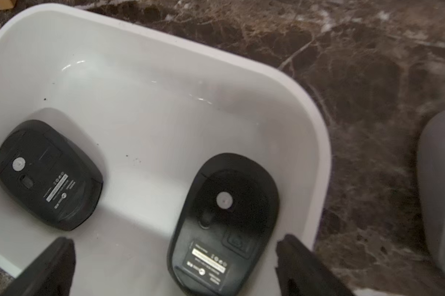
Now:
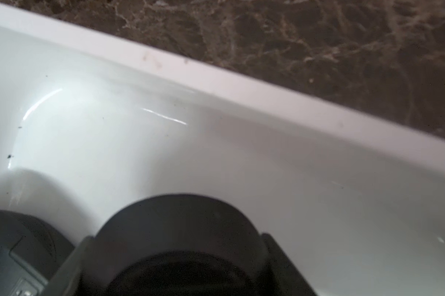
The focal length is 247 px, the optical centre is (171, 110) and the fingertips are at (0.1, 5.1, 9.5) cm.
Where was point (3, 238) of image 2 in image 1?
[40, 128]
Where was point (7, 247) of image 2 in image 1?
[42, 132]
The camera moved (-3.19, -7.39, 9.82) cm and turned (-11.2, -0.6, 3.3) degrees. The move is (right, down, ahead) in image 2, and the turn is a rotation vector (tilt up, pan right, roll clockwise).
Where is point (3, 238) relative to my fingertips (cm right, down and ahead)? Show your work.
Same point in image 1: (40, 128)
Lens distortion: small
Corrected for the turn = (40, 128) rotated by (11.2, 0.6, -3.3) degrees = (43, 87)
Disparity in y = 87 - 238 = -151 px
Pixels from centre = 87 - 110 = -23 px
Depth = (focal length * move down - pixels from centre * move ahead) / disparity = (247 * (-7.39) - (-23) * 9.82) / (-151) = (-1825.33 - (-225.86)) / (-151) = -1599.47 / (-151) = 10.6 cm
Right of the camera ~ -7.2 cm
Down from the camera ~ 5.1 cm
Offset = (right, down, depth) - fingertips = (-7.2, 5.1, 10.6) - (0.1, 5.1, 9.5) = (-7.3, 0.0, 1.1) cm
Between the fingers? no
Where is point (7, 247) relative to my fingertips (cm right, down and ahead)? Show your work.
Same point in image 1: (42, 132)
Lens distortion: small
Corrected for the turn = (42, 132) rotated by (11.2, 0.6, -3.3) degrees = (46, 91)
Disparity in y = 91 - 247 = -156 px
Pixels from centre = 91 - 110 = -19 px
Depth = (focal length * move down - pixels from centre * move ahead) / disparity = (247 * (-7.39) - (-19) * 9.82) / (-156) = (-1825.33 - (-186.58)) / (-156) = -1638.75 / (-156) = 10.5 cm
Right of the camera ~ -7.0 cm
Down from the camera ~ 5.4 cm
Offset = (right, down, depth) - fingertips = (-7.0, 5.4, 10.5) - (0.1, 5.1, 9.5) = (-7.1, 0.3, 1.0) cm
Between the fingers? no
